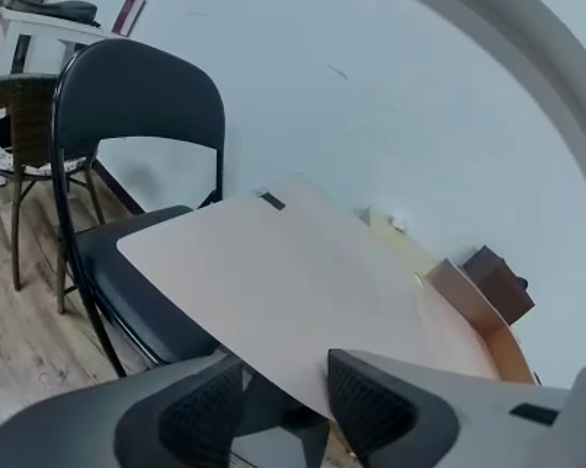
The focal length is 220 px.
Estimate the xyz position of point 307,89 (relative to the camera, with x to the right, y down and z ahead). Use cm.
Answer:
(4.5, -42.7, 58.6)

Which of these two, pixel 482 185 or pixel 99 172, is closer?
pixel 482 185

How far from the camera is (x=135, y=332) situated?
0.999 feet

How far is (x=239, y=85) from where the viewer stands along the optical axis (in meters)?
0.641

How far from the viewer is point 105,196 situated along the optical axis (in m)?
0.989

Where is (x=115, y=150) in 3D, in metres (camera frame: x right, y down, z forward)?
(-0.915, -0.450, 0.917)

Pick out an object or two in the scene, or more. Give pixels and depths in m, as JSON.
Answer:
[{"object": "chair", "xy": [133, 95], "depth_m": 0.335}]

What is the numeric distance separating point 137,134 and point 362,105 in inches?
22.26

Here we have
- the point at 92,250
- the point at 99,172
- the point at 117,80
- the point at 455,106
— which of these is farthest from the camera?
the point at 99,172

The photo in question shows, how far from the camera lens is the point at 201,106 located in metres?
0.486

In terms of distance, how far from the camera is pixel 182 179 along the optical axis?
0.832 meters

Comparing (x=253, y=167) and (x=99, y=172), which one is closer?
(x=253, y=167)

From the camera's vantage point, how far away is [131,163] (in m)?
0.903

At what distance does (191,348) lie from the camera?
0.340 m

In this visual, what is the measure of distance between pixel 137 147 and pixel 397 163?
1.073m

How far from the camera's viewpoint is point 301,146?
2.116ft

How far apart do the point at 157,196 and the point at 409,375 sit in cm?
109.4

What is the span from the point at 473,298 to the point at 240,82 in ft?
2.789
